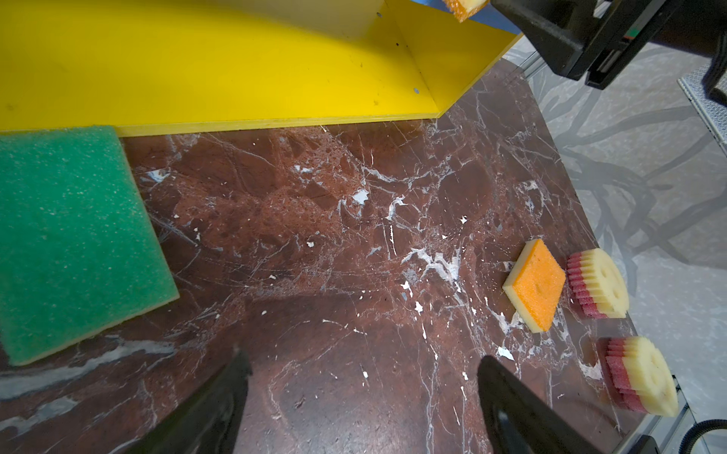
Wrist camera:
Which way would a fan aimed from the orange-faced sponge at pixel (536, 279) at the green sponge at pixel (84, 270) push the air, left or right as seen by the camera?
(1) right
(2) left
(2)
Moving straight from the camera at a steady speed, which of the green sponge at pixel (84, 270) or the orange-faced sponge at pixel (536, 279) would be reached later?
(1) the orange-faced sponge
(2) the green sponge
(1)
With a depth crop keeping only points closer than some threshold, which of the green sponge at pixel (84, 270) or the orange-faced sponge at pixel (536, 279) could be kept while the other is removed?
(1) the green sponge
(2) the orange-faced sponge
(1)
With respect to the green sponge at pixel (84, 270), does a rightward slide of the gripper in the camera image move it toward it or away from it?
(1) away from it
(2) toward it
(1)
